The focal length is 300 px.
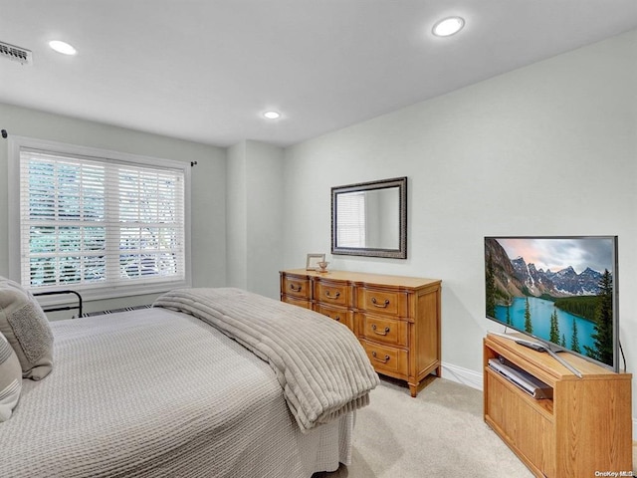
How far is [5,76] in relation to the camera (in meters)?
2.33

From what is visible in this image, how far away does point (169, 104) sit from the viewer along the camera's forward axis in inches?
112

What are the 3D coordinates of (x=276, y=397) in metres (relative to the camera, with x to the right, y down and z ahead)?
(-0.17, 0.63, 1.21)

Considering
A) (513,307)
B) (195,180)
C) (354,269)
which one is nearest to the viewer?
(513,307)

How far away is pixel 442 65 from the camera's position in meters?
2.22

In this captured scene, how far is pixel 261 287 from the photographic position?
407 cm

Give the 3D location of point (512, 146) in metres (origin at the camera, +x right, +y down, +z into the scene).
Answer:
(1.49, -0.71, 2.33)

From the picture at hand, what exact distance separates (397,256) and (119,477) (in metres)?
2.61

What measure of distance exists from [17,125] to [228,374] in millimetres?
3419

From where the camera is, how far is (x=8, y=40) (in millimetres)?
1898

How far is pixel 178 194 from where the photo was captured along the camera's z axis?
13.0ft

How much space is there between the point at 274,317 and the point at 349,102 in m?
2.15

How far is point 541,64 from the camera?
2.17m

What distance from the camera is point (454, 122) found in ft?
8.65

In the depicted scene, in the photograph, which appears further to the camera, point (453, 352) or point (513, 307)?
point (453, 352)

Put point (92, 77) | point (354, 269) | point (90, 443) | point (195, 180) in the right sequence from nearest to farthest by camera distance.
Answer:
1. point (90, 443)
2. point (92, 77)
3. point (354, 269)
4. point (195, 180)

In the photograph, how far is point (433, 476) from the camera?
1.60 m

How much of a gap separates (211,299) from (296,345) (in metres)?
0.90

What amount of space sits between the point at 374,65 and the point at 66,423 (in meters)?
2.52

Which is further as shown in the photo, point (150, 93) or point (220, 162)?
point (220, 162)

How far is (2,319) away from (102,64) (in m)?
1.91

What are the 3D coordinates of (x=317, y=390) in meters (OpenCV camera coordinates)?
(-0.01, 0.61, 1.22)

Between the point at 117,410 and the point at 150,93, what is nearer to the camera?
the point at 117,410
